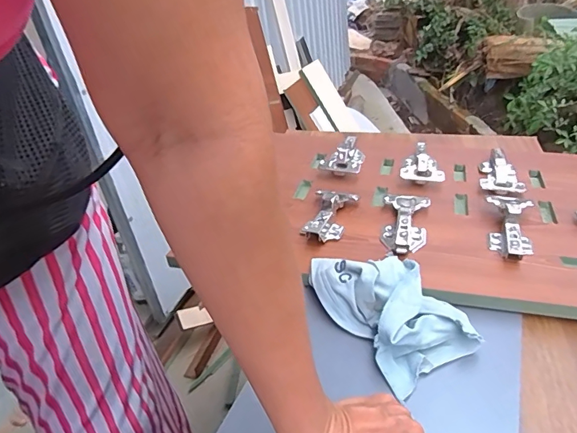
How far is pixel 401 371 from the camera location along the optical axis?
0.395m

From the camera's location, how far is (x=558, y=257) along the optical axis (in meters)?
0.477

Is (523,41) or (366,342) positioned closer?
(366,342)

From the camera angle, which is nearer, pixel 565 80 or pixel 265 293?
pixel 265 293

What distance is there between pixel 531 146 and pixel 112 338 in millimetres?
706

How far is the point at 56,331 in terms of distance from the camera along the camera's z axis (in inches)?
17.42

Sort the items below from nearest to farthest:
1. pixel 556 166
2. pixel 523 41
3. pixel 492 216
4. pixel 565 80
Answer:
pixel 492 216 < pixel 556 166 < pixel 565 80 < pixel 523 41

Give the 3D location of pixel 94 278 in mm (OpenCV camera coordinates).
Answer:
(-184, 60, 456)

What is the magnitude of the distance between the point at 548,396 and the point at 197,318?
93.5 centimetres

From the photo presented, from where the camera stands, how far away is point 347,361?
0.429 meters

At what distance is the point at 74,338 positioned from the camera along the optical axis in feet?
1.494

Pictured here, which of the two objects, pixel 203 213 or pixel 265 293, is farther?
pixel 265 293

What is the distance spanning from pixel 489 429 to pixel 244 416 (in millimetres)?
205

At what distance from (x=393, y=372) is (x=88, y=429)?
341 mm

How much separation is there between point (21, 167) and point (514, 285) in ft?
1.489

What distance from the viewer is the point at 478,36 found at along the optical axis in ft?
8.217

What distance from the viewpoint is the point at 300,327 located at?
26.0cm

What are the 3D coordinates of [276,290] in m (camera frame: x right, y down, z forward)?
(-0.005, 0.038, 0.234)

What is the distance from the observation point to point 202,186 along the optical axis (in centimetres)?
19.5

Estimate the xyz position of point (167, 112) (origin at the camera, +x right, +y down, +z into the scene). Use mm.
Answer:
(-46, -40, 180)

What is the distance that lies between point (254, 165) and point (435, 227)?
424mm

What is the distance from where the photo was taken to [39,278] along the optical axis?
42.3cm

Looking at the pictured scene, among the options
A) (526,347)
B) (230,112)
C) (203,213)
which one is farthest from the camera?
(526,347)
